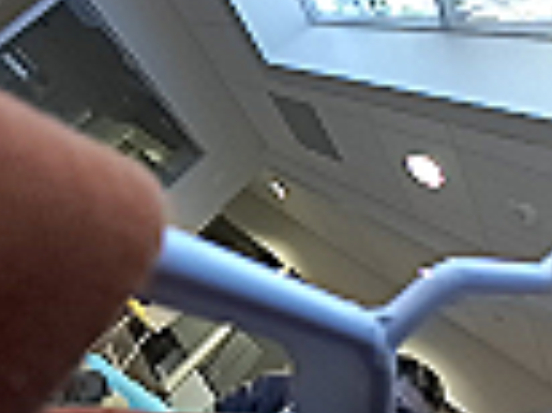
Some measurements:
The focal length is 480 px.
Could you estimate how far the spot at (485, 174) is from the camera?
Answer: 2.39 metres.
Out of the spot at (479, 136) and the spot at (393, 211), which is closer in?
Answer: The spot at (479, 136).
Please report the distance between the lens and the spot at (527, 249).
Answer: 2.55 metres.
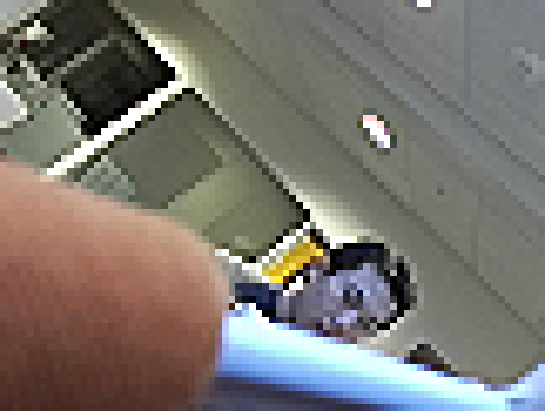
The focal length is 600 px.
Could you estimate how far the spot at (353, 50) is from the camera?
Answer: 3.01 metres.
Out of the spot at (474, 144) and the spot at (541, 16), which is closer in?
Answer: The spot at (541, 16).
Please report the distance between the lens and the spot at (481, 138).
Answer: 2.62 metres.
